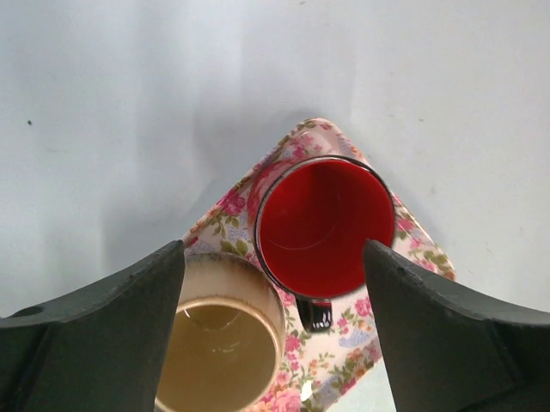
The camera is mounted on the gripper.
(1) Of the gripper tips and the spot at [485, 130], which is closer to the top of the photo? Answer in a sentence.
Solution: The spot at [485, 130] is closer to the top edge than the gripper tips.
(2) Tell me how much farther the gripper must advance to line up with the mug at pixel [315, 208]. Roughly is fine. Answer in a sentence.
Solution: Along where the gripper points, the separation between its tips and the mug at pixel [315, 208] is 9cm.
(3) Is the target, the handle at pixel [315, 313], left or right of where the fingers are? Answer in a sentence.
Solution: With the gripper as reference, the handle at pixel [315, 313] sits to the right.
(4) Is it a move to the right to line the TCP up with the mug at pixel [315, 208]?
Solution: yes
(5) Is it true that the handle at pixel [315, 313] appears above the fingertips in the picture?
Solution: No.
